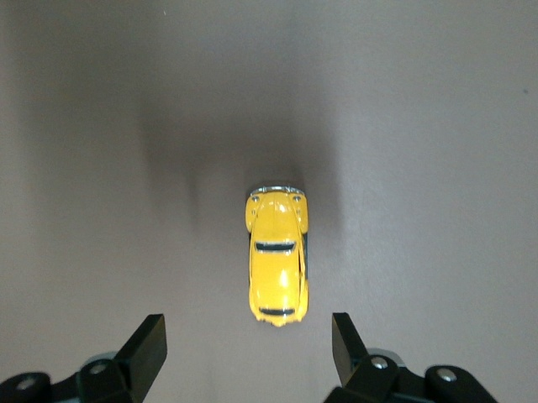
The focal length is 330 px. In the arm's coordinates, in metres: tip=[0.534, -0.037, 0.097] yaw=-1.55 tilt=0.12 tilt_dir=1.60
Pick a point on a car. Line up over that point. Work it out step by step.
Car: at (276, 256)
Where the gripper would land: (265, 279)
Error right in the picture ≈ 0.008 m
Error up in the picture ≈ 0.016 m
Picture right, in the arm's axes = (cos(yaw), sin(yaw)) = (cos(-1.55), sin(-1.55)) = (0.021, -1.000)
Picture up, in the arm's axes = (-sin(yaw), cos(yaw)) = (1.000, 0.021)
Move = error right × picture right + error up × picture up = 0.008 × (0.021, -1.000) + 0.016 × (1.000, 0.021) = (0.016, -0.008) m
Goal = tip + move = (0.534, -0.037) + (0.016, -0.008) = (0.550, -0.045) m
Length of the move = √(0.016² + (-0.008)²) = 0.018 m
Lined up before moving (within 0.02 m)? 0.018 < 0.02, so yes
